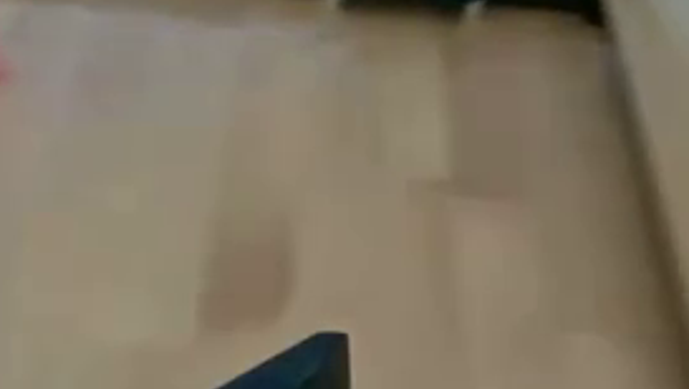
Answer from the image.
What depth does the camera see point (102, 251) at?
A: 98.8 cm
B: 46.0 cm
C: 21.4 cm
B: 46.0 cm
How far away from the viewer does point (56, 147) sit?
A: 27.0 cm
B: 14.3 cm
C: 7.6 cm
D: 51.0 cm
D: 51.0 cm
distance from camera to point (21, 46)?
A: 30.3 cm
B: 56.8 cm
B: 56.8 cm
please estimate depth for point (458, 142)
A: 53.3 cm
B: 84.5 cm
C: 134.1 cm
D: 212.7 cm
A: 53.3 cm
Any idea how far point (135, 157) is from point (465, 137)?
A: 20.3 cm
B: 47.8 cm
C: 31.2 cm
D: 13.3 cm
A: 20.3 cm
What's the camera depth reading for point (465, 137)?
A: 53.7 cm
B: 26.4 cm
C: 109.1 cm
A: 53.7 cm
